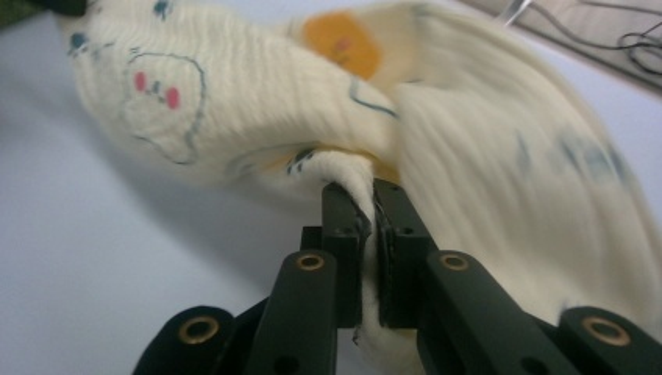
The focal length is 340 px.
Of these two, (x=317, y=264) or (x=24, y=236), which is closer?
(x=317, y=264)

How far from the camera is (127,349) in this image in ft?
0.51

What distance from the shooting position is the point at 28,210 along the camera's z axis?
18.3cm

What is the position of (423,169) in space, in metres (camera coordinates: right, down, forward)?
(0.033, -0.006, 0.119)

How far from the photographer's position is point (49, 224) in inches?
7.09

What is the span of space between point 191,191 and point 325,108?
0.380 ft

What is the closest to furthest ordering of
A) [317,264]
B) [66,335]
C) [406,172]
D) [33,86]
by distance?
[317,264]
[406,172]
[66,335]
[33,86]

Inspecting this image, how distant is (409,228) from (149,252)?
0.496 ft

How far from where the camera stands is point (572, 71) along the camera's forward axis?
0.28m

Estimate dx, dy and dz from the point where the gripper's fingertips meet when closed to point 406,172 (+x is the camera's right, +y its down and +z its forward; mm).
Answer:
(18, -12, 6)

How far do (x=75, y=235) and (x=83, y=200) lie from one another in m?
0.02

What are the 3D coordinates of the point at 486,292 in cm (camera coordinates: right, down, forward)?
(2.8, 1.9, 6.1)

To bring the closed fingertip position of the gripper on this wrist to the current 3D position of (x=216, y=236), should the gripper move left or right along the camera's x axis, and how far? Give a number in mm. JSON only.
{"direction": "left", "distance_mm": 70}

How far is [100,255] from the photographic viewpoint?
0.570 feet

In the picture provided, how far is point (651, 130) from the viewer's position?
25.1 centimetres

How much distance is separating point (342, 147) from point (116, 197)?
14.6 centimetres

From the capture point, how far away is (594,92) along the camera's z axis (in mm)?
266

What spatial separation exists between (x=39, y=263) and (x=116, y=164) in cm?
6.3

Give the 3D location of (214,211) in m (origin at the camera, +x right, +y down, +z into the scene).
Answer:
(-0.064, 0.014, 0.189)

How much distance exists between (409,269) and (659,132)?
0.966ft

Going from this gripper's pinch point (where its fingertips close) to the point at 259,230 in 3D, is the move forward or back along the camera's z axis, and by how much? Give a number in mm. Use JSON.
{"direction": "forward", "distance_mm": 72}

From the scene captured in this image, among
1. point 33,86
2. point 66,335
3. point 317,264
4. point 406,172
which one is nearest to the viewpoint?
point 317,264

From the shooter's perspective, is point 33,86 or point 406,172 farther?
point 33,86

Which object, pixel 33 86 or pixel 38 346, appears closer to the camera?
pixel 38 346

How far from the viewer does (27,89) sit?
0.736 ft

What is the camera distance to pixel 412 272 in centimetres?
7.4

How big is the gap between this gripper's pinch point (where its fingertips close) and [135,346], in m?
0.13
